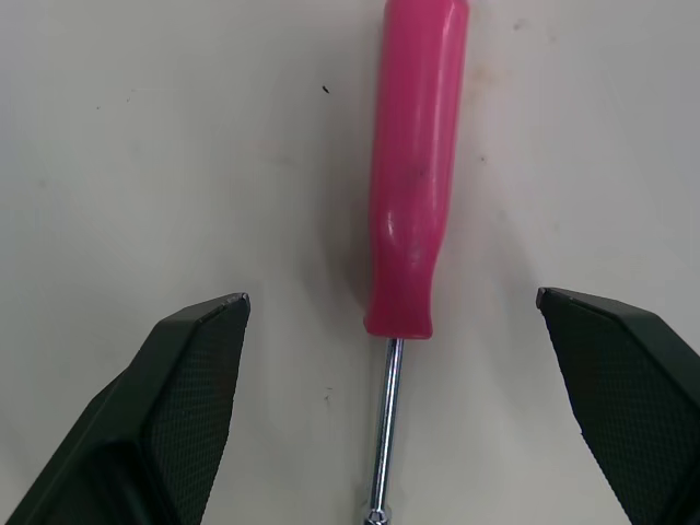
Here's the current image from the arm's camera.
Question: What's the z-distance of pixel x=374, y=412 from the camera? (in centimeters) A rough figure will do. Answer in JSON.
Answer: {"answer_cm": 12}

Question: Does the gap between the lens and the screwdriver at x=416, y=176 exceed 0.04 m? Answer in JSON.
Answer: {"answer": true}

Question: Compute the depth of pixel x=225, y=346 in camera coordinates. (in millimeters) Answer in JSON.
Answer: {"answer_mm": 85}

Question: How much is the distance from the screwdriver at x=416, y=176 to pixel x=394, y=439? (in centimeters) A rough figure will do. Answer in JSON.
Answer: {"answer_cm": 7}

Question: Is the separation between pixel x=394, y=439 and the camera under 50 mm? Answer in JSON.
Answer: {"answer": false}

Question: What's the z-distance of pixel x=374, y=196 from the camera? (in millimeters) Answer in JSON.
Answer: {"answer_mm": 103}

